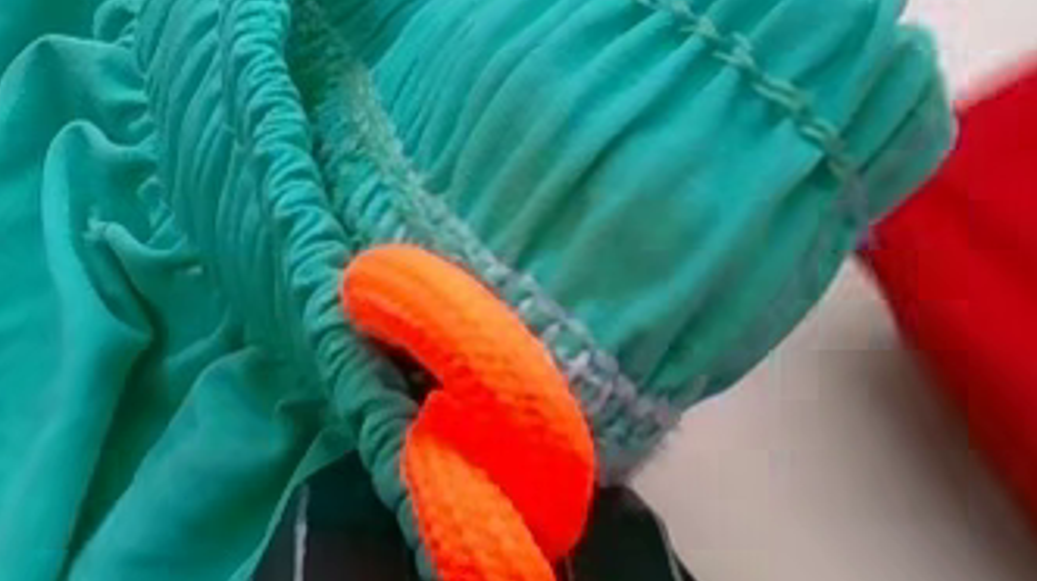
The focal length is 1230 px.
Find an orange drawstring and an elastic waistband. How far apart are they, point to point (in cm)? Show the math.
Orange drawstring: pixel (470, 429), depth ≈ 6.9 cm
Elastic waistband: pixel (682, 154), depth ≈ 7.6 cm
Difference across the image ≈ 2.2 cm
Depth difference = 7.6 - 6.9 = 0.7 cm
Straight-line distance = √(difference across the image² + depth difference²) = √(2.2² + 0.7²) = 2.3 cm
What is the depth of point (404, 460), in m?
0.071
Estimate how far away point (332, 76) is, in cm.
9.7
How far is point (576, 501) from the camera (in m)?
0.069
